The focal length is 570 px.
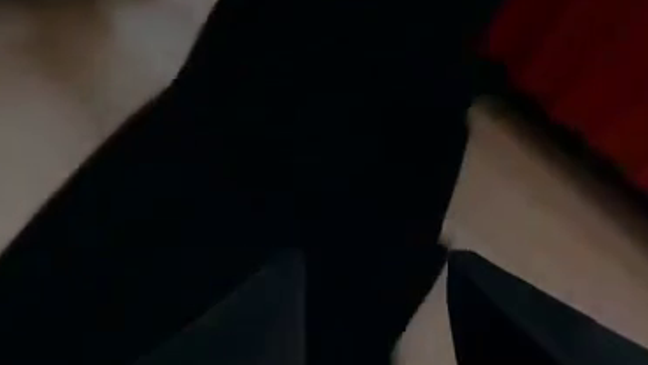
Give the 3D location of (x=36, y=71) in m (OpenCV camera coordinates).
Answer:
(-0.155, -0.060, 0.304)

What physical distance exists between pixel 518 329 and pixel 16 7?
0.346 metres

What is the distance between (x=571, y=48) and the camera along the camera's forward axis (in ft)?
1.113

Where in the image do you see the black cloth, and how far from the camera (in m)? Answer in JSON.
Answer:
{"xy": [357, 118], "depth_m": 0.314}

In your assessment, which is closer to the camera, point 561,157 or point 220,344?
point 220,344

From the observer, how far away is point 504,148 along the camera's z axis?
396mm

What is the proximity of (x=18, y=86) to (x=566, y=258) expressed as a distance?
326 millimetres

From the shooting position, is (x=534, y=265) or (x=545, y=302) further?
(x=534, y=265)

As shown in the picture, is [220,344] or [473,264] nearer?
[220,344]

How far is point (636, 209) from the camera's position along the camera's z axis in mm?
401

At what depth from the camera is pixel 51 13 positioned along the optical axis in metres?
0.335

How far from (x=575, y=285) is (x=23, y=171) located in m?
0.304

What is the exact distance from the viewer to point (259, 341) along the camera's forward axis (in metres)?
0.070

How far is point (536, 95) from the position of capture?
0.365 meters

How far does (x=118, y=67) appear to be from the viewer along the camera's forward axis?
12.81 inches

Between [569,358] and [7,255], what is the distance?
236mm

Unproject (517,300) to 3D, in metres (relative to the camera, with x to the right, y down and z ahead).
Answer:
(0.028, 0.017, 0.082)

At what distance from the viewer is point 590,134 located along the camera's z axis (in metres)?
0.353
